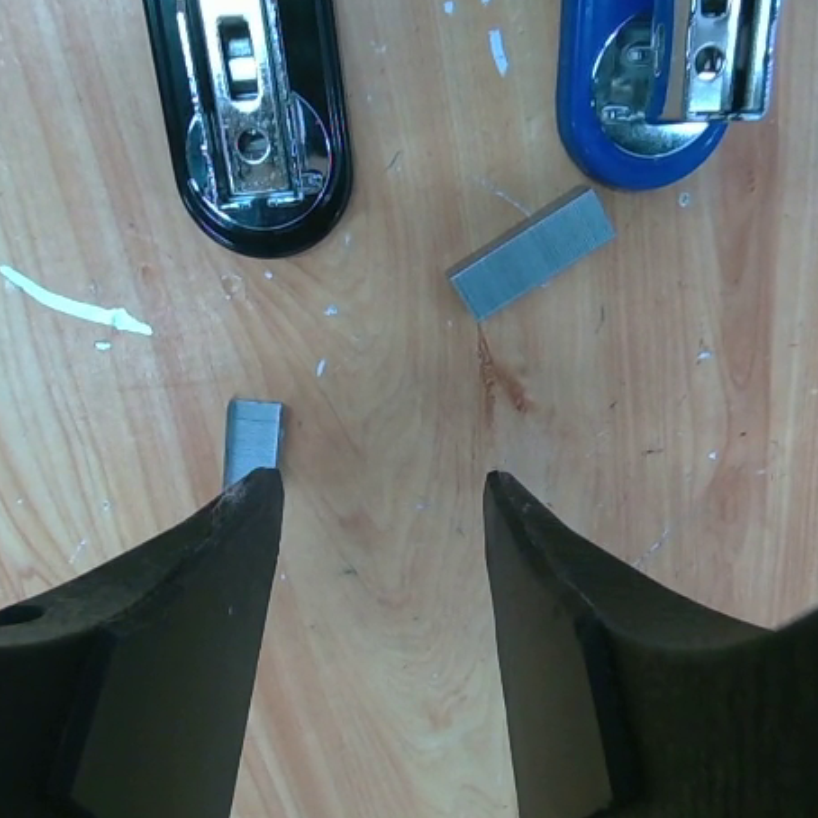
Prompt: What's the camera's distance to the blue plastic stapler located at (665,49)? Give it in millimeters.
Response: 125

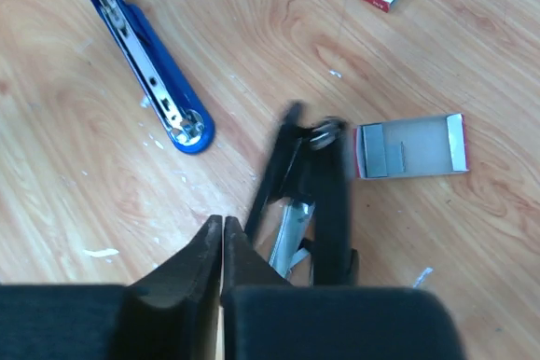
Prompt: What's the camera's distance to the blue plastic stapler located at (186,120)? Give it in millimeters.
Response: 279

